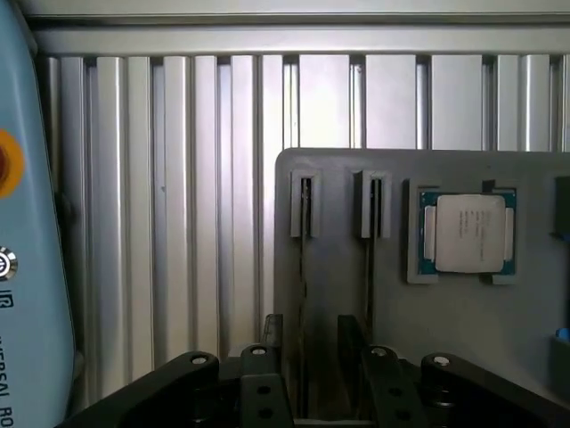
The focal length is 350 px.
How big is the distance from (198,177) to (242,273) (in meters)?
0.063

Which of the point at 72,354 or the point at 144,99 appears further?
the point at 144,99

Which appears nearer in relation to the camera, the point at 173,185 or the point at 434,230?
the point at 434,230

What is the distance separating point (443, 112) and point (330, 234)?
10.0cm

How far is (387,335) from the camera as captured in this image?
20.2 centimetres

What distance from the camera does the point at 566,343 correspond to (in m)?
0.193

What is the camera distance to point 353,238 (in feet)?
0.662

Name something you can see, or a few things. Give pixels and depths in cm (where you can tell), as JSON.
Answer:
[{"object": "processor", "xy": [467, 231], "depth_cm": 18.8}, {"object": "pendant", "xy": [26, 267], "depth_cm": 17.2}, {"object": "ram", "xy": [302, 267], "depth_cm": 19.9}, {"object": "holder tray", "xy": [338, 286], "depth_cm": 20.2}, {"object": "orange button", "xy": [8, 161]}, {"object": "table", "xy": [178, 224], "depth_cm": 21.1}]

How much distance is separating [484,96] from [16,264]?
10.83 inches

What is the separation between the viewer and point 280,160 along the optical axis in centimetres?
20.3

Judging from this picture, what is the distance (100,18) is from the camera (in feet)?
0.681

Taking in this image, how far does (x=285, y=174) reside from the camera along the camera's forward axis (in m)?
0.202

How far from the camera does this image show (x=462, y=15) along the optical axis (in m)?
0.208

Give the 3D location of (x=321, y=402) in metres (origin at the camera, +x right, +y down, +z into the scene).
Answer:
(0.021, 0.107, 0.203)

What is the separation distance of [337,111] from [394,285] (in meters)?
0.108

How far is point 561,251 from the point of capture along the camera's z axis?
202 millimetres

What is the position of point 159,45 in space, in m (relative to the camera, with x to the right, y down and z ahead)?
(-0.075, -0.104, 0.209)
